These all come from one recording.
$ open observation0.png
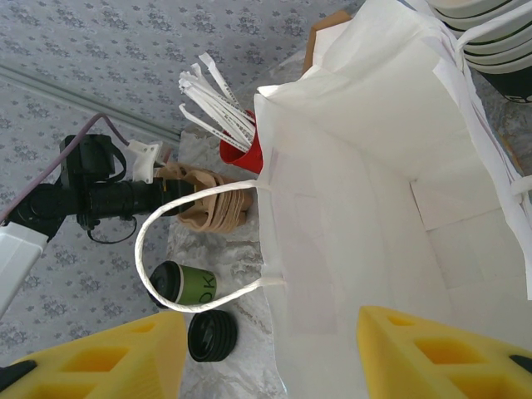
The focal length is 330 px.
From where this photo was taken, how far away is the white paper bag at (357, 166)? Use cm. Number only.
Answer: 31.2
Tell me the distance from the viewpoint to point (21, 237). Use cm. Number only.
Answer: 41.1
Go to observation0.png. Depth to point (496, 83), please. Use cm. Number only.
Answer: 30.9
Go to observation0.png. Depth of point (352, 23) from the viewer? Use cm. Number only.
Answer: 19.0
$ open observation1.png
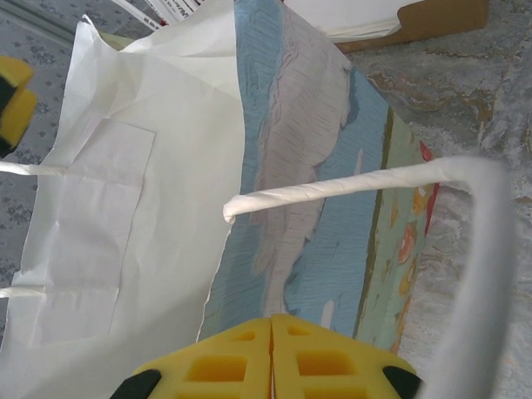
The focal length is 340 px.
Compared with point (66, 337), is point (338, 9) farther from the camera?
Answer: yes
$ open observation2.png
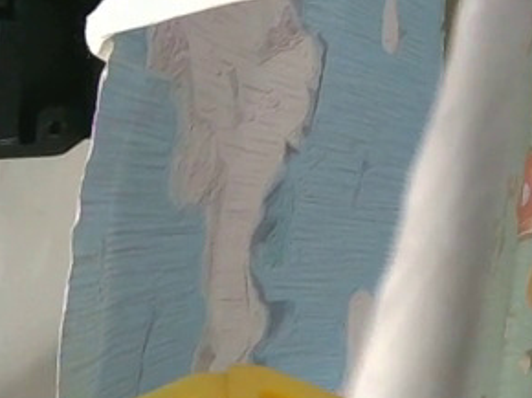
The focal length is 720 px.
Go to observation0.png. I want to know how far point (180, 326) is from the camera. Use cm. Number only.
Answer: 9.0
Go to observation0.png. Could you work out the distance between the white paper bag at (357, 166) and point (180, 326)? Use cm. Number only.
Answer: 25.7
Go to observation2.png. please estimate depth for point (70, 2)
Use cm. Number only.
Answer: 11.7
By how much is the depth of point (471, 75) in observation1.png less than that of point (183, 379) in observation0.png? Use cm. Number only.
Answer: 39.1
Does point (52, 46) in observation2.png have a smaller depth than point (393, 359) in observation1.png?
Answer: no
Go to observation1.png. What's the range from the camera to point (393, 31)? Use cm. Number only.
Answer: 31.4
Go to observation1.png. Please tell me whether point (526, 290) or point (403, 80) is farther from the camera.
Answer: point (403, 80)
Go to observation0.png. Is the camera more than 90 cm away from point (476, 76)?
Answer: no
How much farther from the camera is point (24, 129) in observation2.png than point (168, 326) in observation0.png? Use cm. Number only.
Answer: 3.5
